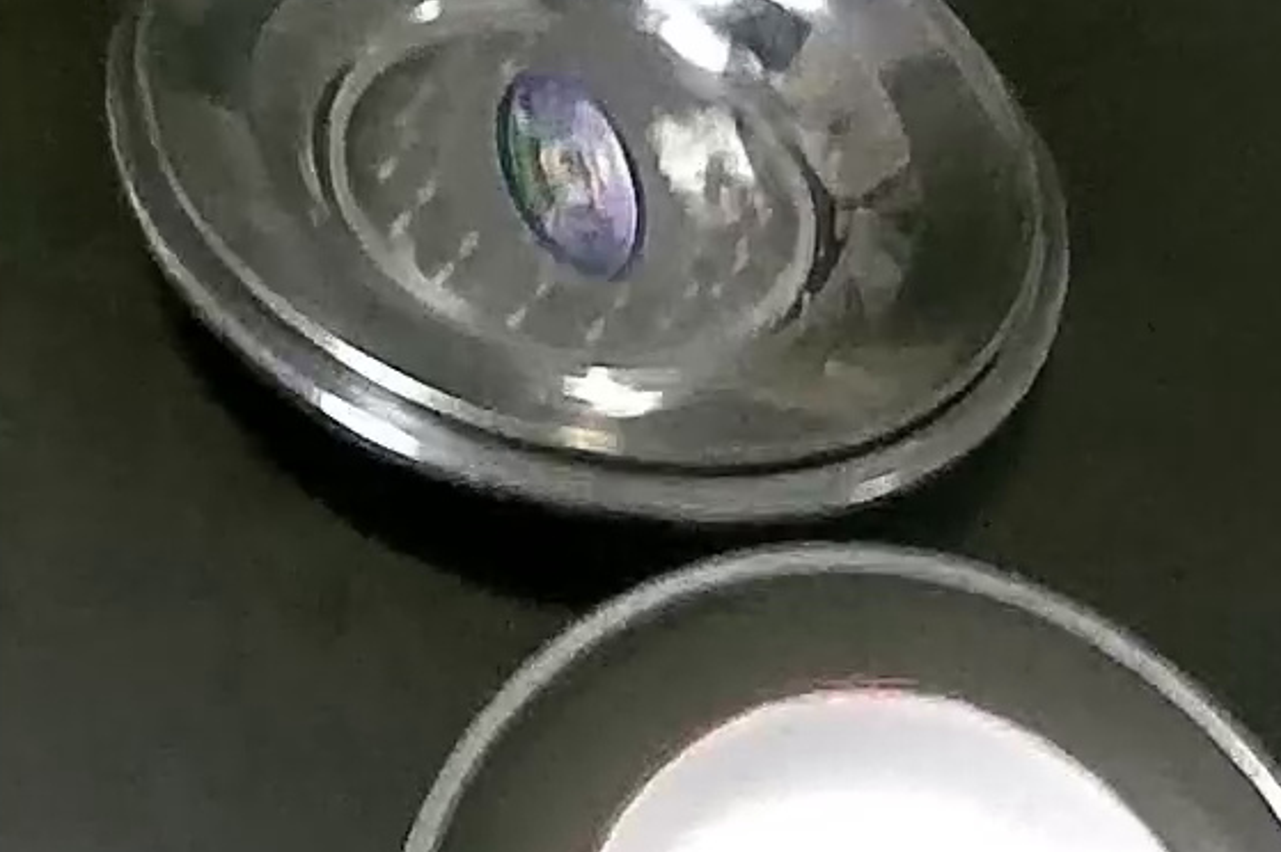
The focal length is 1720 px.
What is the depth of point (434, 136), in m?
0.294
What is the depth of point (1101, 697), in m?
0.192
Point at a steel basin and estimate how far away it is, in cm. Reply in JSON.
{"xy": [583, 168], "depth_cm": 30.1}
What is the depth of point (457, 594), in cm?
25.6
